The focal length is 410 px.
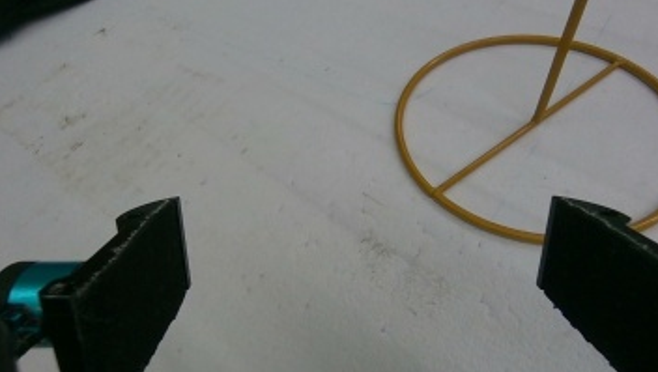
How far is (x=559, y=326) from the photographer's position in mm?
175

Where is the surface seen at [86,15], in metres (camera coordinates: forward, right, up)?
(0.388, -0.234, 0.165)

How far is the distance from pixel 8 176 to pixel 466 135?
304 millimetres

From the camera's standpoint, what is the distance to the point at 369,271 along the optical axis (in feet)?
0.655

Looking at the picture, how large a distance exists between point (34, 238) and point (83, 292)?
227mm

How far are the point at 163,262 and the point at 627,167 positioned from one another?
9.12 inches

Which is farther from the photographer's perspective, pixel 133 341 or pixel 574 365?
pixel 574 365

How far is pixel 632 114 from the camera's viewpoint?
0.234 m

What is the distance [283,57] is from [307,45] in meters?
0.021

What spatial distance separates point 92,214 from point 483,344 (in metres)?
0.227

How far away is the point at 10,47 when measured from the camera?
14.65 inches

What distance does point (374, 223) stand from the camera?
0.215 m

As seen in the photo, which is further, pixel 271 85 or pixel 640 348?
pixel 271 85

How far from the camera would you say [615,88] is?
247 mm

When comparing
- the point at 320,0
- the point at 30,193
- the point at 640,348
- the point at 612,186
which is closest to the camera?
the point at 640,348

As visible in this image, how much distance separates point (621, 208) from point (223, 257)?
7.96 inches

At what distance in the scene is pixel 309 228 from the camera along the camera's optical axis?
0.218 metres

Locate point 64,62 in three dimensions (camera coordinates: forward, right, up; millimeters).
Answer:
(345, -229, 107)

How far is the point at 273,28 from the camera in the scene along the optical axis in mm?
330

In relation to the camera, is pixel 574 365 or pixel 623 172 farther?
pixel 623 172

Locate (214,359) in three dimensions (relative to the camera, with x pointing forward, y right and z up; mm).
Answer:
(184, -53, -80)

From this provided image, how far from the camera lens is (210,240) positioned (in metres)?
0.222

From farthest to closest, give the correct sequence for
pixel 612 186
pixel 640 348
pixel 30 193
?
pixel 30 193 → pixel 612 186 → pixel 640 348
